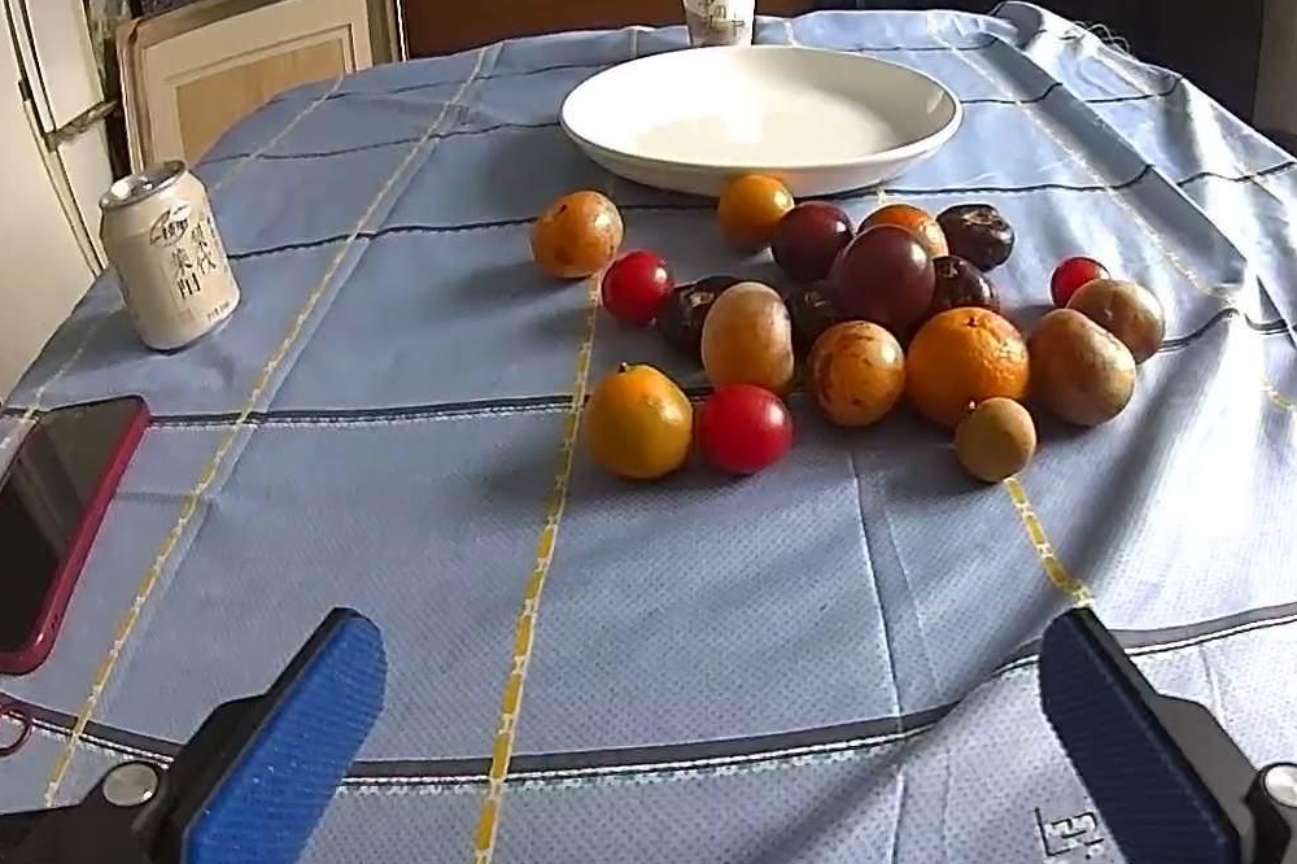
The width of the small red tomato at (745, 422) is 0.032 m.
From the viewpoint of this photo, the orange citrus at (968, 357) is 0.271 m away.
